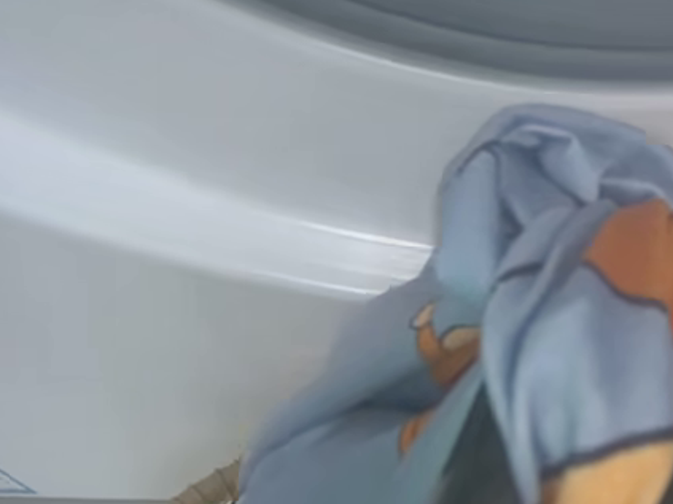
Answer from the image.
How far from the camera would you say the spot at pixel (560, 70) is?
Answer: ~6.9 inches.
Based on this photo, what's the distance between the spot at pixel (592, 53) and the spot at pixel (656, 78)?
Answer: ~0.7 inches.
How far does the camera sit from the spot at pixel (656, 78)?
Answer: ~6.7 inches.
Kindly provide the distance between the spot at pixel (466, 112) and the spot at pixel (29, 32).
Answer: ~3.7 inches.
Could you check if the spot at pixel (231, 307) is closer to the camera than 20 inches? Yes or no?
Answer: Yes.
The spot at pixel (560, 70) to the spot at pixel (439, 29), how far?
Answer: ~1.2 inches.
